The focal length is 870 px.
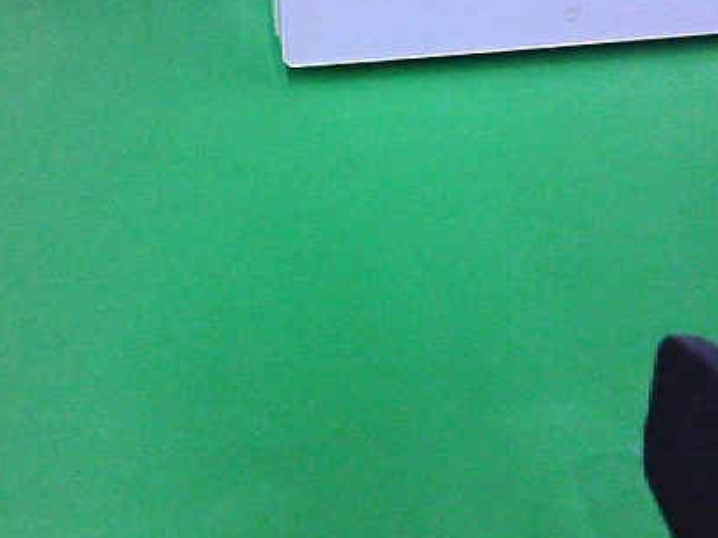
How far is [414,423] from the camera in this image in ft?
1.351

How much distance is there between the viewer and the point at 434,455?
0.404 m

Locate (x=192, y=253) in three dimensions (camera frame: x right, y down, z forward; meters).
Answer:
(-0.087, -0.008, 0.460)

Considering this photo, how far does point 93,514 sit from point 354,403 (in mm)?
123

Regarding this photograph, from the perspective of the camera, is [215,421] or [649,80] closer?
[215,421]

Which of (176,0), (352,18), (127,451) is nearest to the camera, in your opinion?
(127,451)

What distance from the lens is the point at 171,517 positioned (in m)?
0.384

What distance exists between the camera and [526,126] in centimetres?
51.9

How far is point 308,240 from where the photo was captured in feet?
1.534

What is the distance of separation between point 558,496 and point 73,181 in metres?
0.298

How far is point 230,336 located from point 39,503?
11.0 cm

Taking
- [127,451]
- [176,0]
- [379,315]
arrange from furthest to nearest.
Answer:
[176,0], [379,315], [127,451]

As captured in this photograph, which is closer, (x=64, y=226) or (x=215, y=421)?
(x=215, y=421)

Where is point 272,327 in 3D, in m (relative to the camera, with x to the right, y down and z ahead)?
(-0.043, 0.029, 0.437)

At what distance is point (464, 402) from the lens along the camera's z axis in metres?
0.419

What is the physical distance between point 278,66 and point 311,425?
0.241 meters

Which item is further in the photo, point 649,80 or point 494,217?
point 649,80

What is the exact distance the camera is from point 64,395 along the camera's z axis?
0.413 metres

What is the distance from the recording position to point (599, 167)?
503 mm

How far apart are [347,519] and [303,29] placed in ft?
0.888

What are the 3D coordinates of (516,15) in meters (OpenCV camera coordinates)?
(0.095, -0.153, 0.522)

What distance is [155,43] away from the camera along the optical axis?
55.0 centimetres

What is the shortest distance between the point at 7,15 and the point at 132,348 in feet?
0.906
